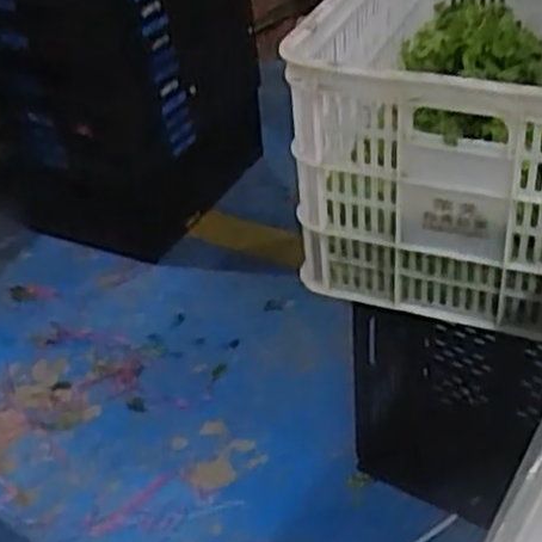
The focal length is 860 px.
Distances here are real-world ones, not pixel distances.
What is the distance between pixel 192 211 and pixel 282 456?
36.64 inches

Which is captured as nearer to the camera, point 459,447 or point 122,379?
point 459,447

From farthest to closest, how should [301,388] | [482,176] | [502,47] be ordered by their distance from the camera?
[301,388]
[502,47]
[482,176]

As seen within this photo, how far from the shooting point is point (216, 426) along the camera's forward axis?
1.72 metres

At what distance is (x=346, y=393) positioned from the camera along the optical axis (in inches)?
69.91

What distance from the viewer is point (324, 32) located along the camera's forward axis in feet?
3.33

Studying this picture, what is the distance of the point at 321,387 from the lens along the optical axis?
5.938 feet

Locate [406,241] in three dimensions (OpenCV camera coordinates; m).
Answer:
(0.156, -0.034, 0.984)

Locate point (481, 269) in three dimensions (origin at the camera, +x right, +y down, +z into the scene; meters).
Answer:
(0.242, -0.002, 0.978)

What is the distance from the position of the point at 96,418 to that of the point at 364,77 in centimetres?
113.3

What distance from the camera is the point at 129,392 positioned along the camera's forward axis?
1844 millimetres

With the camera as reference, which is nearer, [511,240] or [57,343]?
[511,240]

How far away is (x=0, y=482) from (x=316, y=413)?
24.65 inches

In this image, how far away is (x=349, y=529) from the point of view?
1.54 meters

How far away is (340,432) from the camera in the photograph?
1.70 metres

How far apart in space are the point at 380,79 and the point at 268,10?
1.90 metres

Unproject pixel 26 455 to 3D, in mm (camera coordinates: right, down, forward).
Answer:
(-488, 370, 1742)

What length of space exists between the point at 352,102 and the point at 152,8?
1.14 m

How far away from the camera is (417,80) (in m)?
0.87

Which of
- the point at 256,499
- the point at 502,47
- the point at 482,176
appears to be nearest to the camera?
the point at 482,176

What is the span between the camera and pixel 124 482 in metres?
1.69

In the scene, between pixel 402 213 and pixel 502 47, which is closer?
pixel 402 213

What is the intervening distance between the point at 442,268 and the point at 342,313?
1.08 meters
